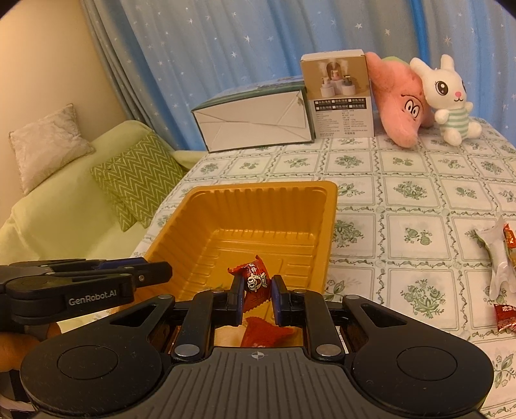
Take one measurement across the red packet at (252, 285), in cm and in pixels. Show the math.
Physical span ≈ 2.6 cm
Edges: (244, 264), (260, 304)
Span in the image = √((260 - 244)² + (304 - 264)²) = 43 px
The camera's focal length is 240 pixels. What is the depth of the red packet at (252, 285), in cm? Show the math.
Depth = focal length × physical span / span in the image = 240 × 2.6 / 43 = 14.5 cm
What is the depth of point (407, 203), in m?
0.295
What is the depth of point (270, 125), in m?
0.501
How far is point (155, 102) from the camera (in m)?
1.156
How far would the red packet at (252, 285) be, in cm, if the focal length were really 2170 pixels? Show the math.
Depth = focal length × physical span / span in the image = 2170 × 2.6 / 43 = 131.2 cm
